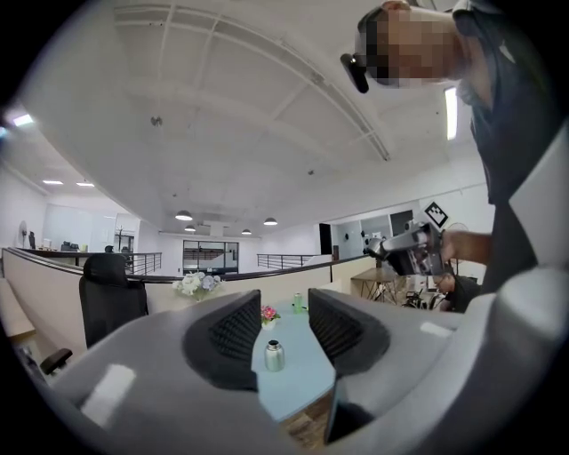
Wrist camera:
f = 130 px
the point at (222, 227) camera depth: 651 cm
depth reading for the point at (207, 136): 231 cm
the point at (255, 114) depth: 201 cm
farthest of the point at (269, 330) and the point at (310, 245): the point at (310, 245)
